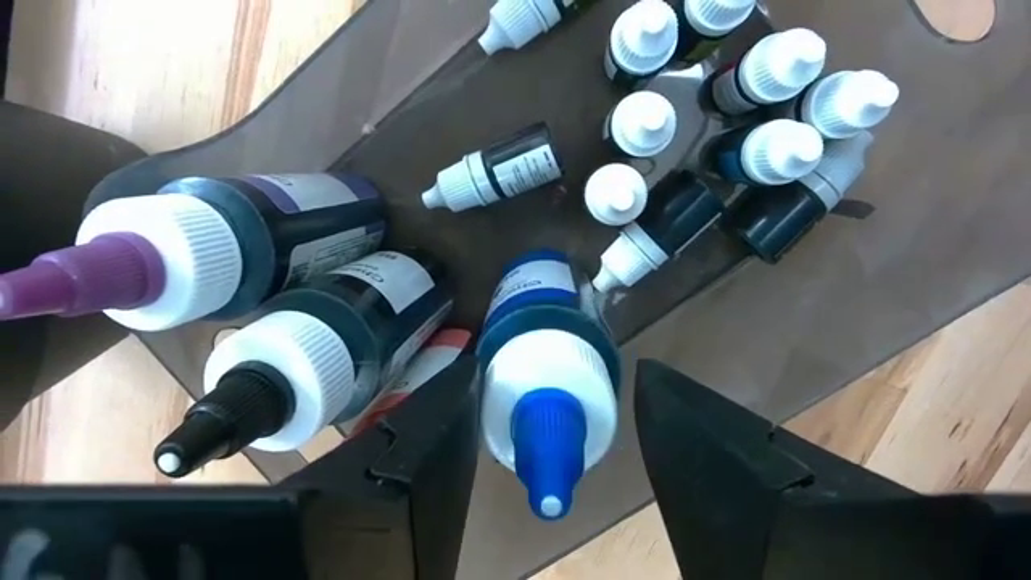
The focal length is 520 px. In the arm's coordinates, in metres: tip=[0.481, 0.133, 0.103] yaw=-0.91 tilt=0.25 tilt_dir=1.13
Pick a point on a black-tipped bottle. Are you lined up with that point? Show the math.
Black-tipped bottle: pixel (282, 374)
Where the gripper would land: (567, 386)
Error right in the picture ~ -0.057 m
Error up in the picture ~ 0.005 m
Picture right, in the arm's axes = (cos(yaw), sin(yaw)) = (cos(-0.91), sin(-0.91)) = (0.614, -0.790)
Picture up, in the arm's axes = (-sin(yaw), cos(yaw)) = (0.790, 0.614)
Move = error right * picture right + error up * picture up = -0.057 * (0.614, -0.790) + 0.005 * (0.790, 0.614) = (-0.031, 0.048) m
Goal = tip + move = (0.481, 0.133) + (-0.031, 0.048) = (0.450, 0.181) m
Distance to move = sqrt((-0.031)**2 + 0.048**2) = 0.057 m
Lined up (within 0.02 m)? 0.057 >= 0.02, so no
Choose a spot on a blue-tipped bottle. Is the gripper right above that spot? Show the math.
Blue-tipped bottle: pixel (546, 379)
Where the gripper would land: (567, 386)
Error right in the picture ~ -0.004 m
Error up in the picture ~ 0.005 m
Picture right, in the arm's axes = (cos(yaw), sin(yaw)) = (cos(-0.91), sin(-0.91)) = (0.614, -0.790)
Picture up, in the arm's axes = (-sin(yaw), cos(yaw)) = (0.790, 0.614)
Move = error right * picture right + error up * picture up = -0.004 * (0.614, -0.790) + 0.005 * (0.790, 0.614) = (0.001, 0.006) m
Goal = tip + move = (0.481, 0.133) + (0.001, 0.006) = (0.482, 0.139) m
Distance to move = sqrt(0.001**2 + 0.006**2) = 0.006 m
Lined up (within 0.02 m)? 0.006 < 0.02, so yes
